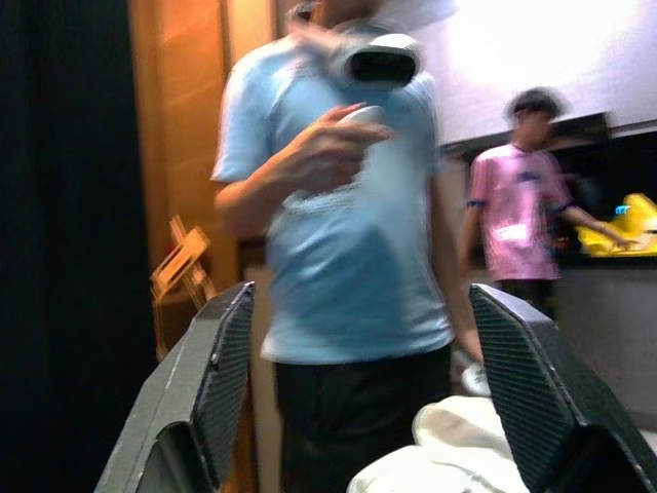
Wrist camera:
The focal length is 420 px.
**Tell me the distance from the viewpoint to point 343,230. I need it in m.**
0.676 meters

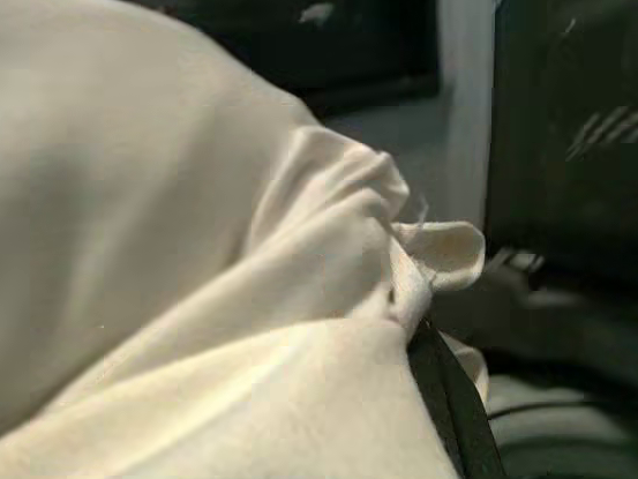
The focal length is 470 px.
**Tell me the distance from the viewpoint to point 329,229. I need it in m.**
0.080 meters

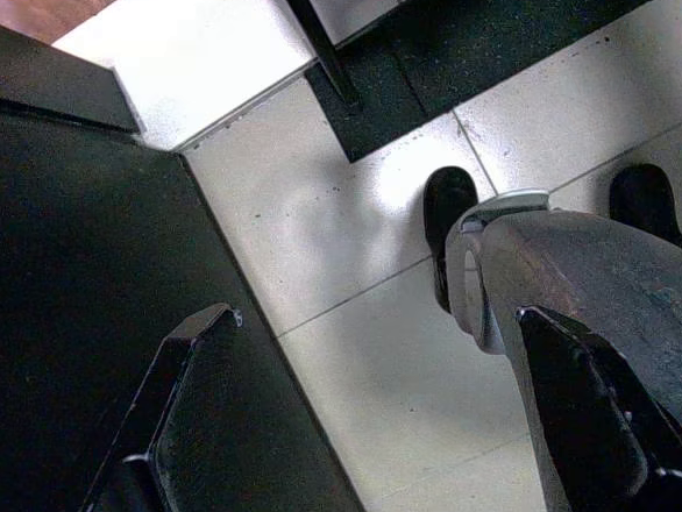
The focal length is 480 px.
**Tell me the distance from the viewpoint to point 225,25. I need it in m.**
0.602 meters

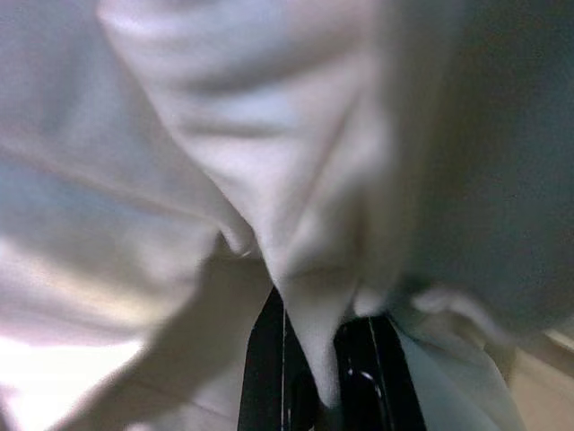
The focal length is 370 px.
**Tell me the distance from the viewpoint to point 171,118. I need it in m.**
0.063 meters

